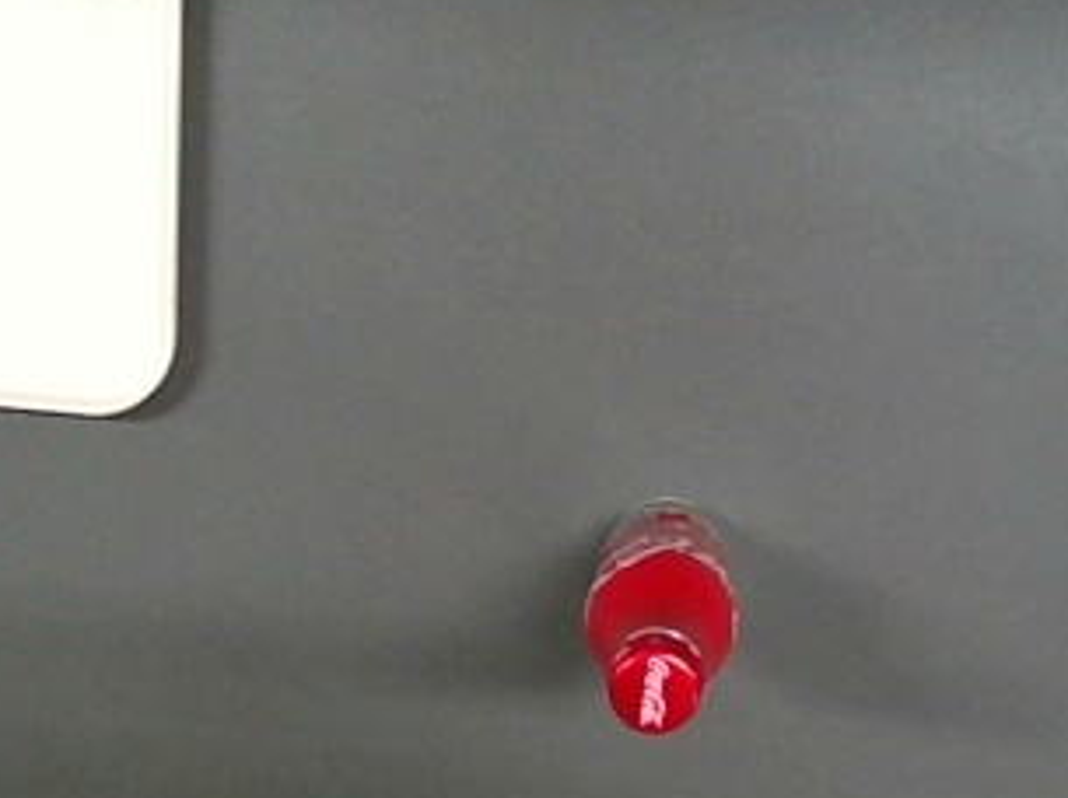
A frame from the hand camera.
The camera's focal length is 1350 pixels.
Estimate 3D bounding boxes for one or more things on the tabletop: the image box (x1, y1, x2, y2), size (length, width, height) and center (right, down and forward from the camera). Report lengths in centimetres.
1. red bottle: [585, 500, 739, 735], [4.7, 4.4, 19.0], [4.6, 6.3, 47.5] cm

